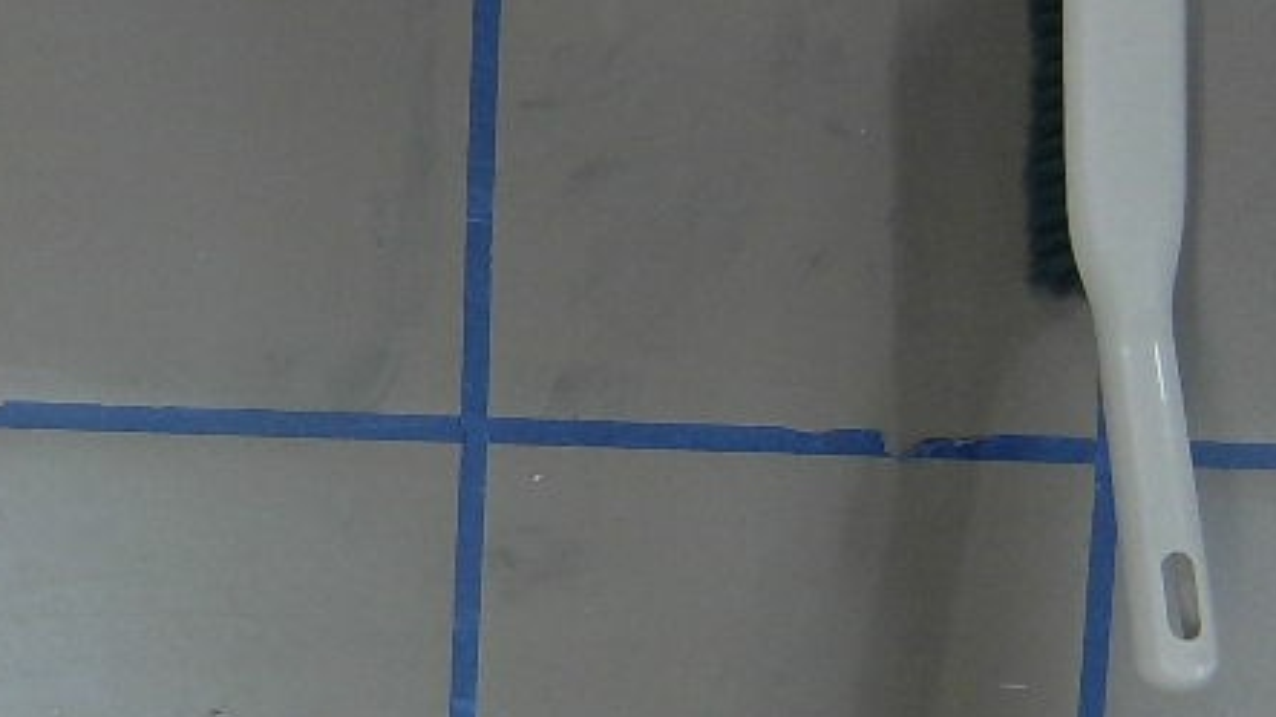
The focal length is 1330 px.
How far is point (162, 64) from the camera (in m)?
0.484
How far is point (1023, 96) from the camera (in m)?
0.489
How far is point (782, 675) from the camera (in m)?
0.503
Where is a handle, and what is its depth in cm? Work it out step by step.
Location: (1144, 418)
Opposite edges: (1133, 328), (1178, 688)
Size in the image = sqrt((1178 - 1133)^2 + (688 - 328)^2) = 363 px
Physical size ≈ 12.1 cm
Distance = focal length * physical size / size in the image = 1330 * 12.1 / 363 = 44.3 cm
